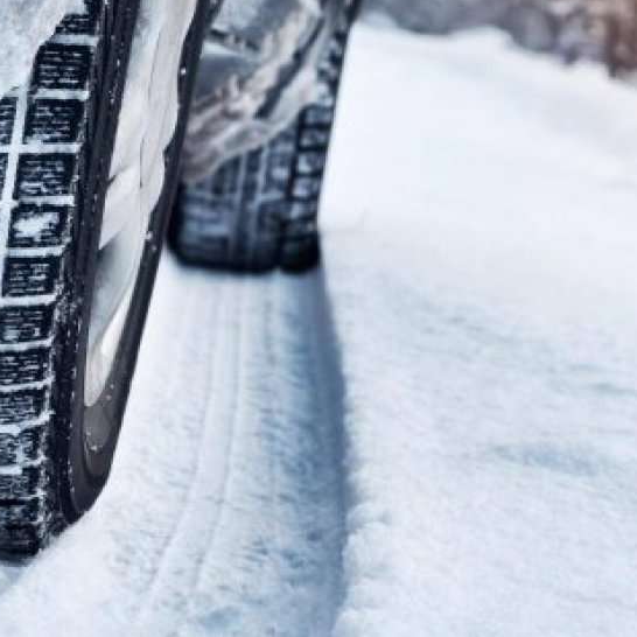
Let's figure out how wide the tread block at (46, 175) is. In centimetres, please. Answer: Around 4.0 cm
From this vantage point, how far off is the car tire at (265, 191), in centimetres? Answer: Around 262.8 cm
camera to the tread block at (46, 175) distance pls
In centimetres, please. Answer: Around 148.3 cm
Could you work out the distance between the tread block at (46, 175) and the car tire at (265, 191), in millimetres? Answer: Around 1166 mm
